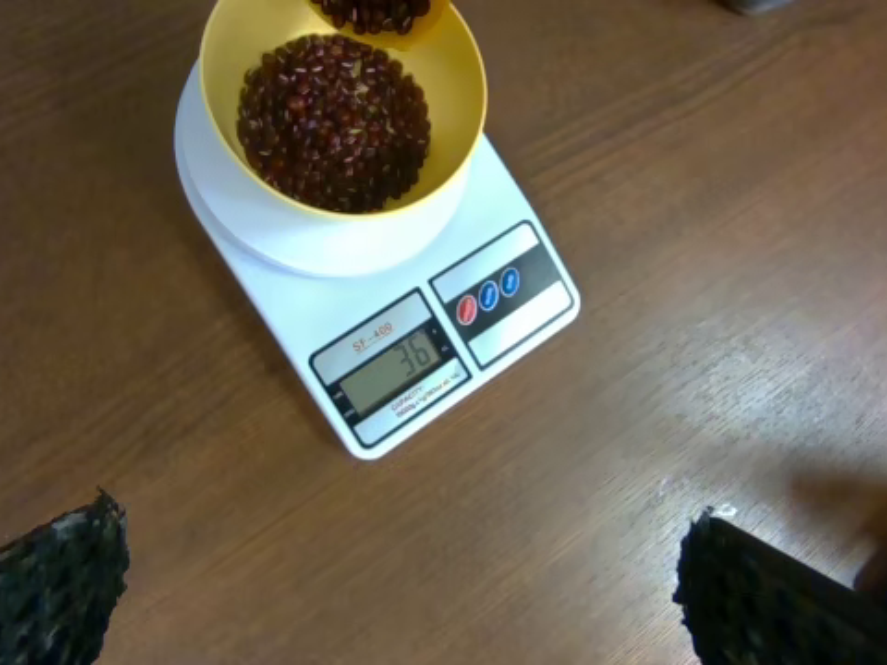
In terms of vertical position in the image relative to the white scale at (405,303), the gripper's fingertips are further down.
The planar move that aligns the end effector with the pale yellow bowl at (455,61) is 0.019 m to the right and 0.063 m up.
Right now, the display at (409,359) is 0.214 m from the gripper tips.
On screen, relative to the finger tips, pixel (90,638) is lower.
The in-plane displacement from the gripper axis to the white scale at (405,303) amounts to 0.004 m to the left and 0.050 m down.
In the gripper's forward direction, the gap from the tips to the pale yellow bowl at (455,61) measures 0.231 m.
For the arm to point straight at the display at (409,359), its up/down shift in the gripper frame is 0.075 m down.
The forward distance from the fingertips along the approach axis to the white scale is 0.212 m.
